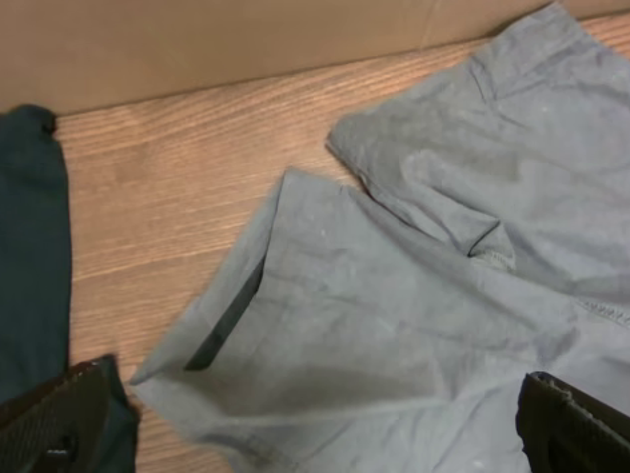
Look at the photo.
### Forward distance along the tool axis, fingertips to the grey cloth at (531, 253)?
The axial distance from the jaws to the grey cloth is 275 mm.

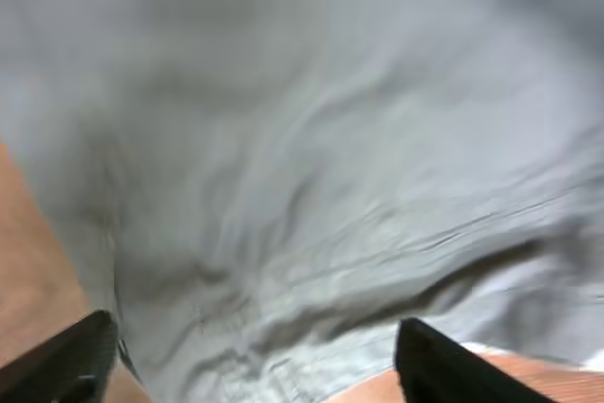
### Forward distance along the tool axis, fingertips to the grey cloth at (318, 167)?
The axial distance from the jaws to the grey cloth is 122 mm.

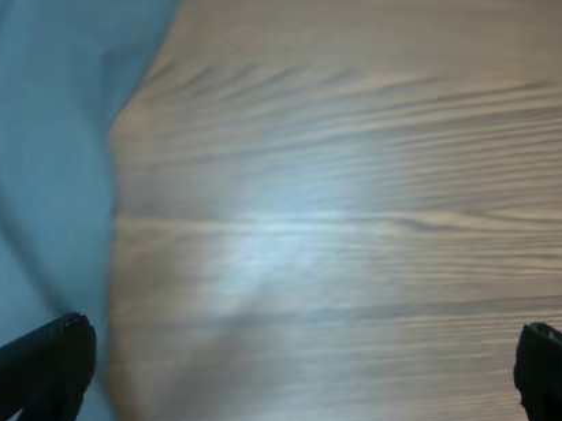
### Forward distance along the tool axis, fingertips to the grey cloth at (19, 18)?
The axial distance from the jaws to the grey cloth at (19, 18) is 239 mm.

